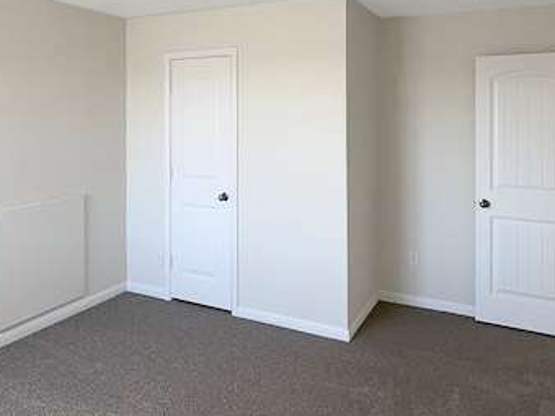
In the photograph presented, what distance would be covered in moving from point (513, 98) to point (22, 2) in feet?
11.7

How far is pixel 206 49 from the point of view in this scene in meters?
3.75

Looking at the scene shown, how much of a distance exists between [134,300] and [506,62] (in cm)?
358

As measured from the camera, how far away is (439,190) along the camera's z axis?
383 centimetres

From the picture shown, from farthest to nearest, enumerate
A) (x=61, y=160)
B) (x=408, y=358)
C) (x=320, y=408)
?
1. (x=61, y=160)
2. (x=408, y=358)
3. (x=320, y=408)

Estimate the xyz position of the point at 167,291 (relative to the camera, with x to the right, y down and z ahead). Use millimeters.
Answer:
(-947, 709, 4246)

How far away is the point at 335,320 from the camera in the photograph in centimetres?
347

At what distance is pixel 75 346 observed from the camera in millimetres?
3416

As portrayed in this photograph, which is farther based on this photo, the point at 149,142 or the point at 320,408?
the point at 149,142

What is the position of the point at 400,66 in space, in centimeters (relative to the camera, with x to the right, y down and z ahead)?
(104, -120, 383)

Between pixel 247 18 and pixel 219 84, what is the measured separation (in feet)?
1.81

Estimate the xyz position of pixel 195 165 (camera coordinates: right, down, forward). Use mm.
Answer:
(-677, -367, 3970)

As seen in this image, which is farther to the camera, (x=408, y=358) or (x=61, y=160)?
(x=61, y=160)

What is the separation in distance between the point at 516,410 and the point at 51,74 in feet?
12.3

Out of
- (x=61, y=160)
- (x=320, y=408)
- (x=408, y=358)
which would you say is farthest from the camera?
(x=61, y=160)

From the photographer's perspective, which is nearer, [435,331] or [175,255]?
[435,331]

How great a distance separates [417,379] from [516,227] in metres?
1.44

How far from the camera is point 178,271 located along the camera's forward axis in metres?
4.19

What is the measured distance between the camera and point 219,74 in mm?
3722

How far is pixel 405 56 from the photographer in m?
3.80

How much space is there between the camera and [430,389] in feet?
9.10

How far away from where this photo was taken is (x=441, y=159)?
378 centimetres

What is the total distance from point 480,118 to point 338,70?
46.8 inches
